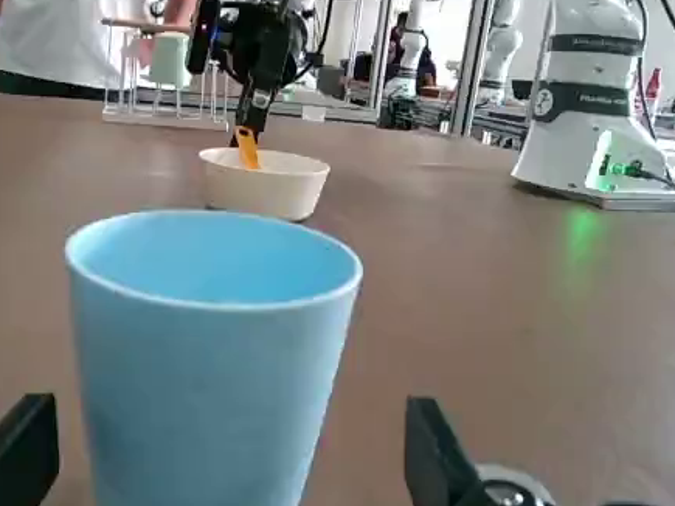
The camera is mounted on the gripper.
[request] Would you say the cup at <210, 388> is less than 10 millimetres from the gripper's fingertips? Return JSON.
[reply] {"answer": false}
